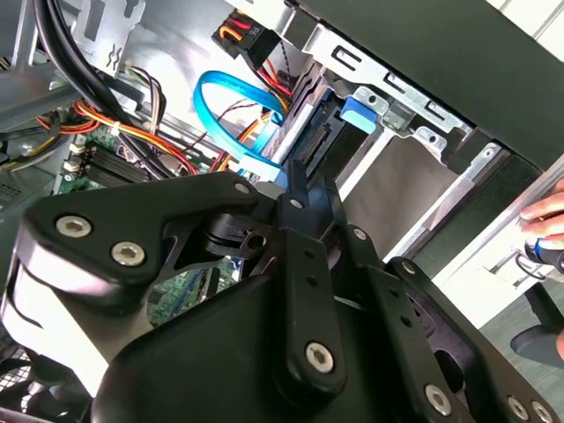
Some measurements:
Pixel x=468, y=298 is further than pixel x=498, y=27 by how much in cm? Return JSON.
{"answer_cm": 29.5}
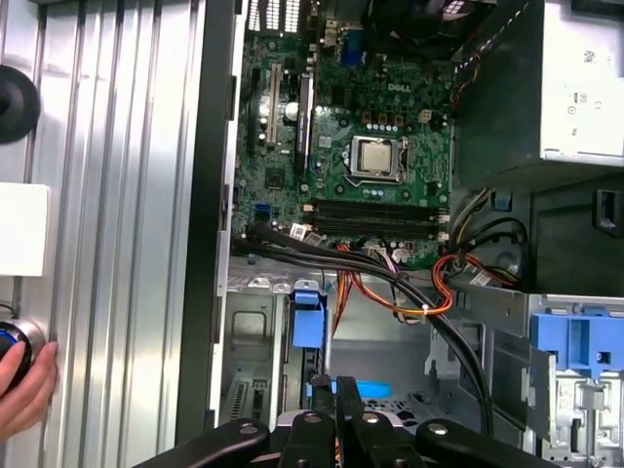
Pixel x=236, y=360 is further than pixel x=227, y=128 by how much in cm? Return JSON.
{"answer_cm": 15.7}
